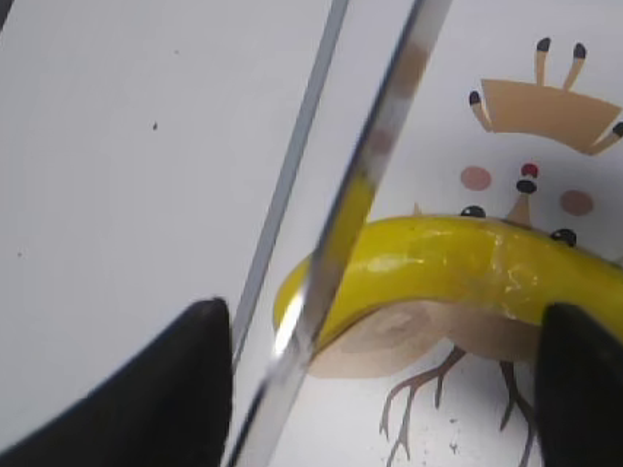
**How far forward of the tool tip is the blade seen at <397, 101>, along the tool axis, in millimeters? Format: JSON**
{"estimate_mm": 198}

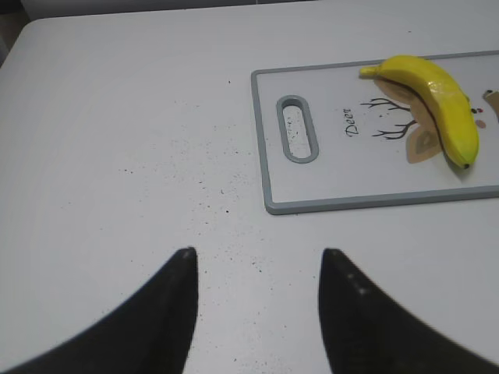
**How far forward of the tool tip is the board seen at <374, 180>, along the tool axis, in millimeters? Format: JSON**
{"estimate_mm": 267}

